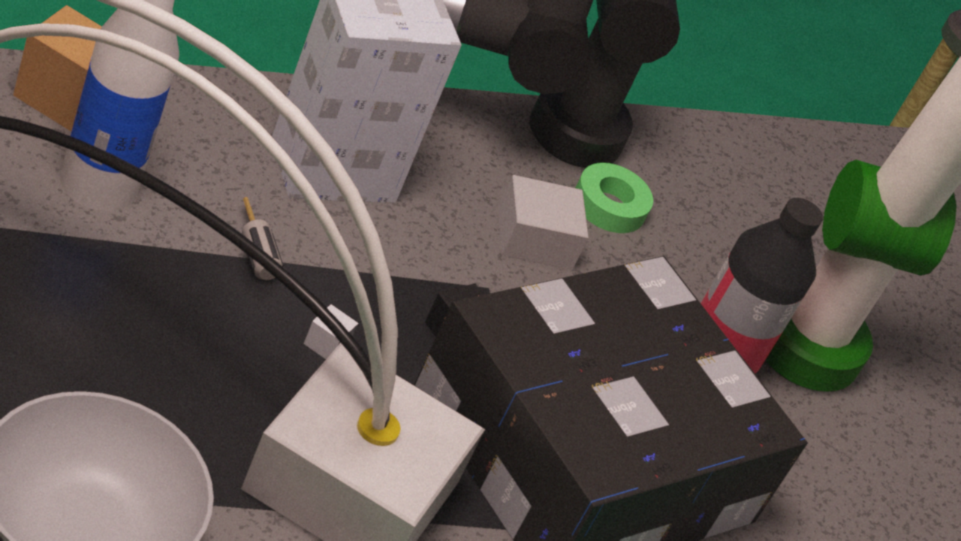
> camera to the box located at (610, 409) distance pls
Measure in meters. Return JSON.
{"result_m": 1.47}
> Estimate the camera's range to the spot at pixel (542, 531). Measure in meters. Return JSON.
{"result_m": 1.45}
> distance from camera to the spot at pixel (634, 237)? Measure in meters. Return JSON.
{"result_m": 1.76}
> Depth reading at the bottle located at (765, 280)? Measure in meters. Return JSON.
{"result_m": 1.59}
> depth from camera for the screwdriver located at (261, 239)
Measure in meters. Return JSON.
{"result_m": 1.58}
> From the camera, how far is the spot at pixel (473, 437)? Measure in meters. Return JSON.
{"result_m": 1.45}
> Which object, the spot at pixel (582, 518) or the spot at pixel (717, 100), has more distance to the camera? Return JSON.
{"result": "spot at pixel (717, 100)"}
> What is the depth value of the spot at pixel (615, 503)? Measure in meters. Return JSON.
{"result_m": 1.41}
